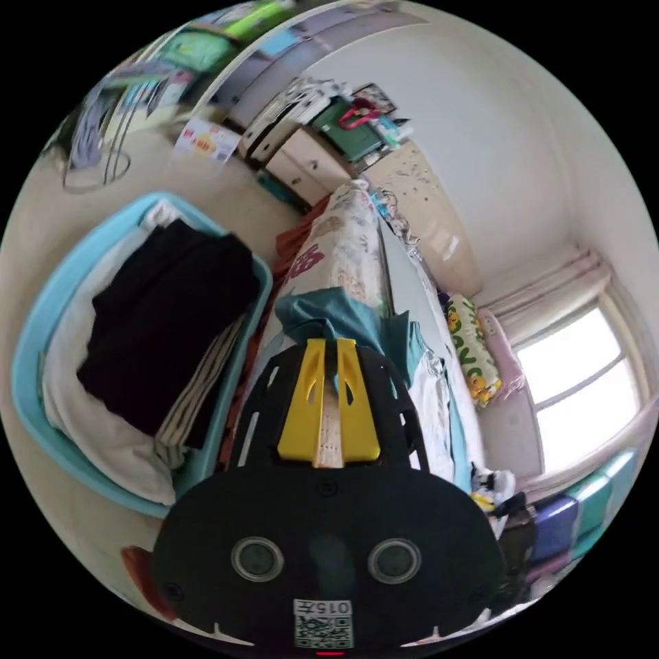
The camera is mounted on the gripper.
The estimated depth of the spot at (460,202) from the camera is 66 inches.
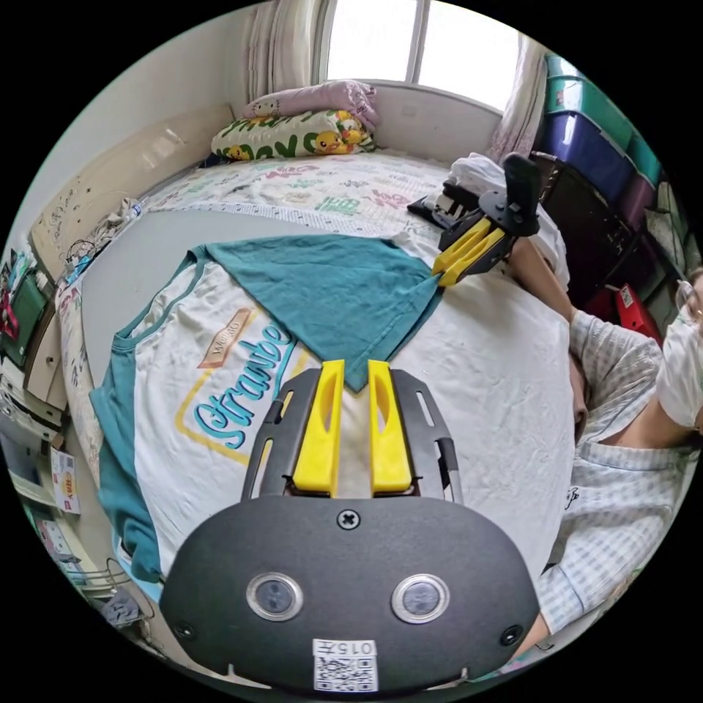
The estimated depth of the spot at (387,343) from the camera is 10 inches.
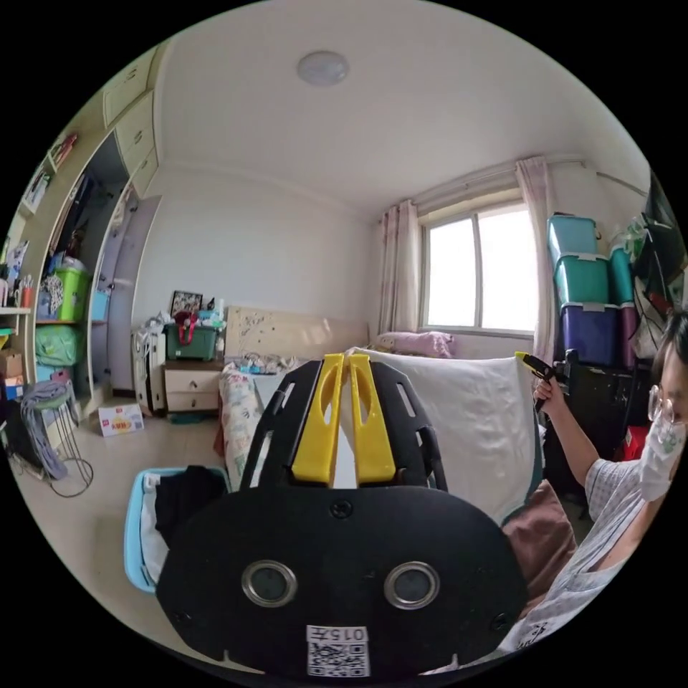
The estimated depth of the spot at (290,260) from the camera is 113 inches.
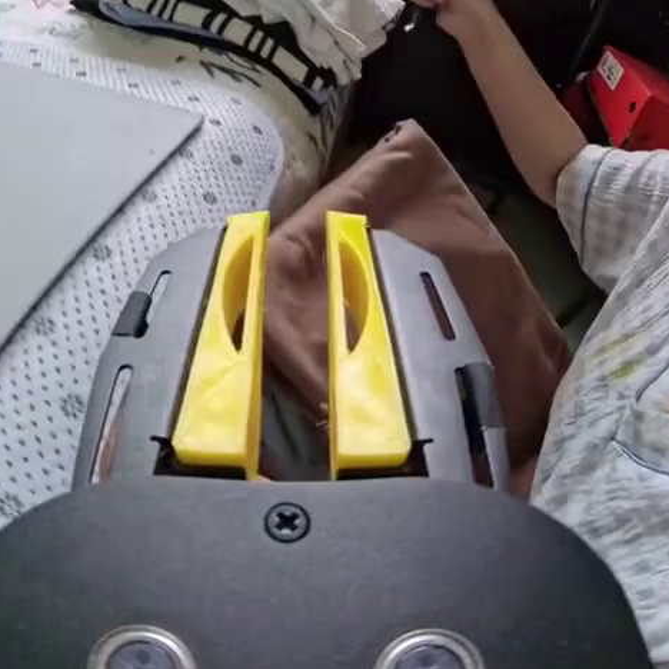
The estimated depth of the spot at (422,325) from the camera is 4 inches.
